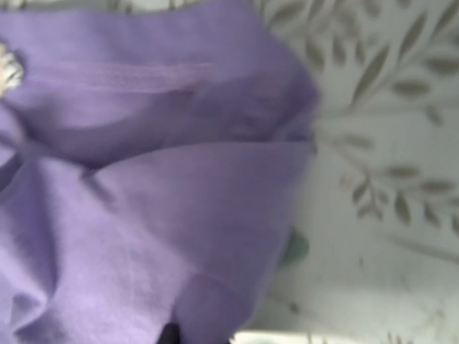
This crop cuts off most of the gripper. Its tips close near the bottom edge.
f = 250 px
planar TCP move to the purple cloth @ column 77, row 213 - left 0.042 meters, up 0.039 meters
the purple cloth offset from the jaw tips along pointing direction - 0.019 meters
